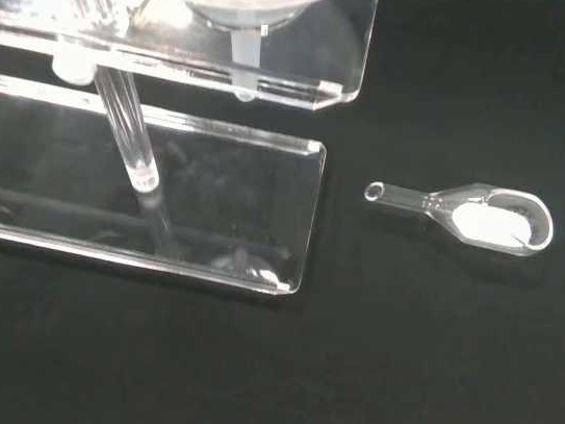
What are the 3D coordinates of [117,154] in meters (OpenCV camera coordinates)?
(-0.097, -0.034, 0.375)

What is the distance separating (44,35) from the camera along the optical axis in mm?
198

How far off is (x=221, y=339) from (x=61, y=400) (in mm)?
84

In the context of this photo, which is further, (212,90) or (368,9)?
(212,90)

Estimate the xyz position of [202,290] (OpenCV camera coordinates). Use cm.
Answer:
(-4.4, 4.3, 34.8)

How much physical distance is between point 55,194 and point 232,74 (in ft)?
0.683

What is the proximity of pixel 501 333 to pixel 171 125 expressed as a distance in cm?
22.4

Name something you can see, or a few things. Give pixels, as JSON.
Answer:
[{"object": "clear scoop", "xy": [486, 217]}]

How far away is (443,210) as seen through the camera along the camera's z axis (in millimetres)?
369

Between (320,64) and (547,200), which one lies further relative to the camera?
(547,200)

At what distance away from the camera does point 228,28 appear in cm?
19.2

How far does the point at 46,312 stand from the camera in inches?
13.28

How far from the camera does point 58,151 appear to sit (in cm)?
37.3

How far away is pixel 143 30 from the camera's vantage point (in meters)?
0.193

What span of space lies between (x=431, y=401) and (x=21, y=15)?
26.3 cm

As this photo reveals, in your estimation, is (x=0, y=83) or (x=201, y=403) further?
(x=0, y=83)

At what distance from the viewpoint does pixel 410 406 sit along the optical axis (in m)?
0.333

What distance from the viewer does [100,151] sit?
0.375m
